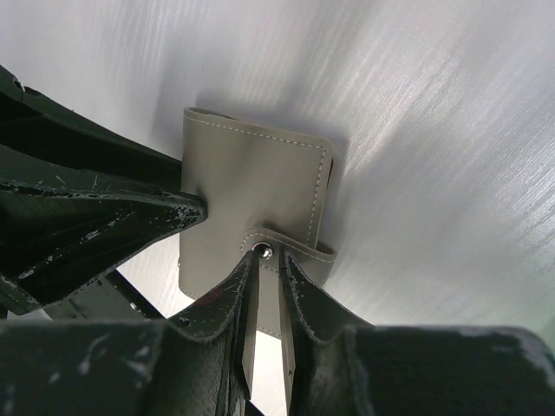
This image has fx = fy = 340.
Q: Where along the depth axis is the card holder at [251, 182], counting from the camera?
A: about 15.2cm
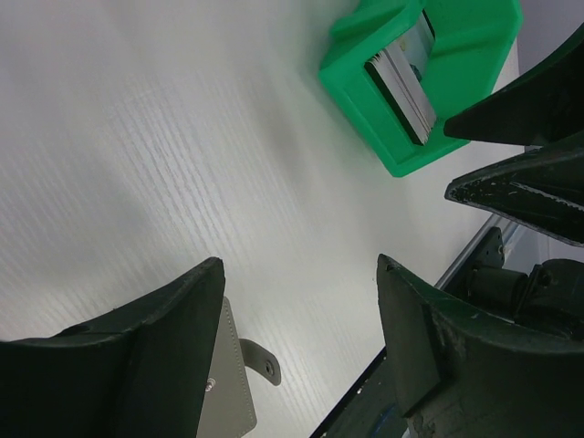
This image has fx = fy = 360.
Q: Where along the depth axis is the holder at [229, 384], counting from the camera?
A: about 22.8cm
